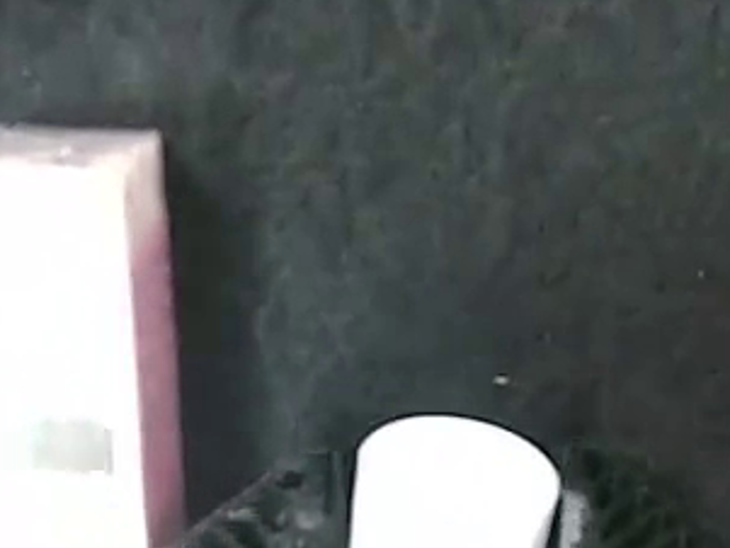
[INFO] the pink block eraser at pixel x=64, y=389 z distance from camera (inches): 4.1
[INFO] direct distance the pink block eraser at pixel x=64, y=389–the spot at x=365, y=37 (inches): 1.7
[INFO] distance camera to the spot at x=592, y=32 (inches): 3.9
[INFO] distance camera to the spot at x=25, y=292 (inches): 3.9
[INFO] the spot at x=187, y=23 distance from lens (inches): 4.1
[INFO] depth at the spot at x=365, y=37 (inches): 4.0
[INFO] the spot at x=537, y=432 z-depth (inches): 4.5
